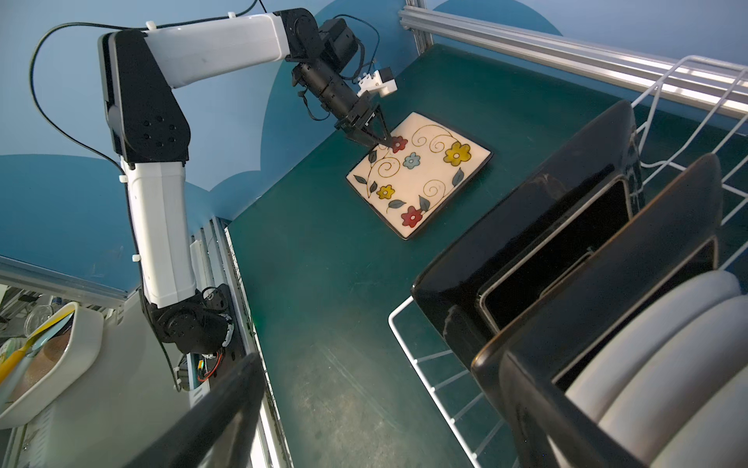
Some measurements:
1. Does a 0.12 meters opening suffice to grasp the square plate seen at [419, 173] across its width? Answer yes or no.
No
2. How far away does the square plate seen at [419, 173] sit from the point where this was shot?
0.496 meters
